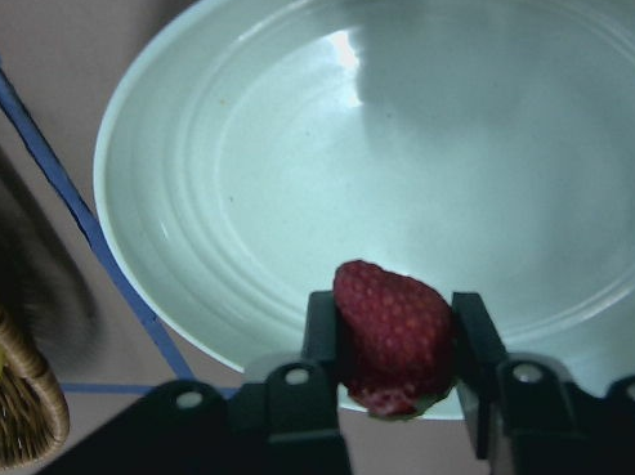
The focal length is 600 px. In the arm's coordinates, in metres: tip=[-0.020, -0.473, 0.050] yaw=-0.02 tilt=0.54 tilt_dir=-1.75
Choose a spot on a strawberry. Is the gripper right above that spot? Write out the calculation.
Strawberry: pixel (397, 353)
Going straight down, the gripper lands at: (404, 201)
Gap right in the picture ≈ 0.001 m
Gap up in the picture ≈ 0.022 m (measured parallel to the ground, though from here the point appears below the landing spot)
Picture right, in the arm's axes = (cos(yaw), sin(yaw)) = (cos(-0.02), sin(-0.02)) = (1.000, -0.020)
Picture up, in the arm's axes = (-sin(yaw), cos(yaw)) = (0.020, 1.000)
Move = gap right × picture right + gap up × picture up = 0.001 × (1.000, -0.020) + 0.022 × (0.020, 1.000) = (0.001, 0.022) m
Target = tip + move = (-0.020, -0.473) + (0.001, 0.022) = (-0.019, -0.451) m
Distance to move = √(0.001² + 0.022²) = 0.022 m
Lined up (within 0.02 m)? 0.022 ≥ 0.02, so no
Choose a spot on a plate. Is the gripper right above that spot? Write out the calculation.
Plate: pixel (508, 117)
Going straight down, the gripper lands at: (404, 201)
Gap right in the picture ≈ 0.027 m
Gap up in the picture ≈ 0.036 m
Picture right, in the arm's axes = (cos(yaw), sin(yaw)) = (cos(-0.02), sin(-0.02)) = (1.000, -0.020)
Picture up, in the arm's axes = (-sin(yaw), cos(yaw)) = (0.020, 1.000)
Move = gap right × picture right + gap up × picture up = 0.027 × (1.000, -0.020) + 0.036 × (0.020, 1.000) = (0.028, 0.035) m
Target = tip + move = (-0.020, -0.473) + (0.028, 0.035) = (0.008, -0.438) m
Distance to move = √(0.028² + 0.035²) = 0.045 m
Lined up (within 0.02 m)? 0.045 ≥ 0.02, so no
